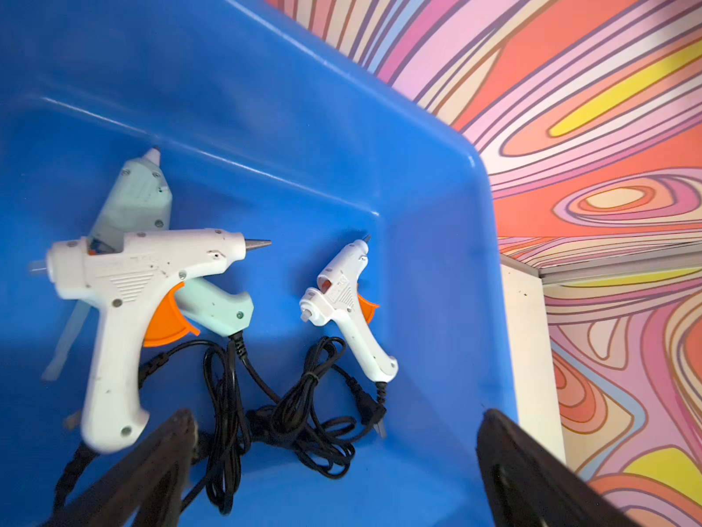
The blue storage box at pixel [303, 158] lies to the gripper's left.
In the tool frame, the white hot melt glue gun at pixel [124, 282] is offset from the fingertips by 12 centimeters left, 0 centimeters up and 8 centimeters forward.
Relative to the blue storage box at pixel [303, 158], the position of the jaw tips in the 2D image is lower.
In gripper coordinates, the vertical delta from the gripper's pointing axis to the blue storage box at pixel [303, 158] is 4 centimeters up.
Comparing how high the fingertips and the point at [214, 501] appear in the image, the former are higher.
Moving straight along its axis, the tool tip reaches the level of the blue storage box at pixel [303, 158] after 22 centimeters.
